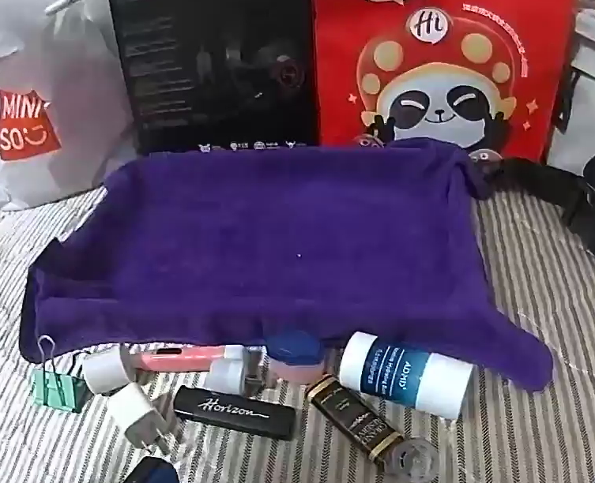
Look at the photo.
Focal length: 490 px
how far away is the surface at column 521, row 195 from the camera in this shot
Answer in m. approx. 0.439 metres
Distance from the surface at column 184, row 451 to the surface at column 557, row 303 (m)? approx. 0.286 metres
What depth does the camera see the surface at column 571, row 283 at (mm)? approx. 342 millimetres
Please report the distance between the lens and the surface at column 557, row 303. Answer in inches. approx. 12.9 inches
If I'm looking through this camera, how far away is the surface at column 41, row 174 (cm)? approx. 49.5 centimetres
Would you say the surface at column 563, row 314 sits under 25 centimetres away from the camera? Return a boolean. false
